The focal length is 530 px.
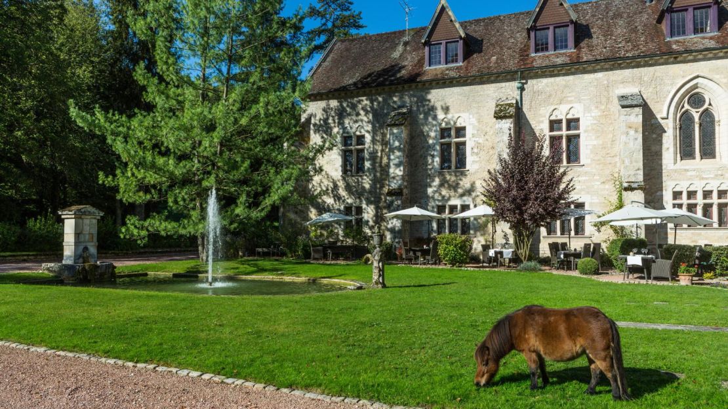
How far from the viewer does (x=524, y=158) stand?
2122 centimetres

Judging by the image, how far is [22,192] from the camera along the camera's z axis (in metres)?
32.3

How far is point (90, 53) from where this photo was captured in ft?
110

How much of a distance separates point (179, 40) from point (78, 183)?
15.5m

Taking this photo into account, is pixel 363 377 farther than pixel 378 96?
No

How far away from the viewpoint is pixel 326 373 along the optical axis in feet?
20.1

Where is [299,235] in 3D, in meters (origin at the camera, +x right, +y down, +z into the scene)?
(-3.62, 1.74, 29.77)

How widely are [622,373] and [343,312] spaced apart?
19.0 feet

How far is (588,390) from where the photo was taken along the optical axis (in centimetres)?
531

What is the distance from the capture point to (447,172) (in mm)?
27344

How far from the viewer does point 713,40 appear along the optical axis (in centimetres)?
2264

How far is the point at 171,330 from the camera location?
27.8 feet

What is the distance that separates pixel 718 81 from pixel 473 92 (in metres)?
10.4

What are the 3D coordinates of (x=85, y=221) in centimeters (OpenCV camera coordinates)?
(-961, 60, 1834)

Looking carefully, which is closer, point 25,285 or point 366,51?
point 25,285

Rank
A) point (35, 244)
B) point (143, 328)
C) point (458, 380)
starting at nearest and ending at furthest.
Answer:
point (458, 380) → point (143, 328) → point (35, 244)

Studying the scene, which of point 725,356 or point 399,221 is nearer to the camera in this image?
point 725,356

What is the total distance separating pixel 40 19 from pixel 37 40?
1.08 metres

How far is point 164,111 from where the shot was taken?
70.9 ft

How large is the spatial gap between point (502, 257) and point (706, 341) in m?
14.7

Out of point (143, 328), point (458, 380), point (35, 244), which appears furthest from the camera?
point (35, 244)

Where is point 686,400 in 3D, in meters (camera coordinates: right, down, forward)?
(3.11, 1.90, 5.13)

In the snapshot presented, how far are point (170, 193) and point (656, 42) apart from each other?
865 inches
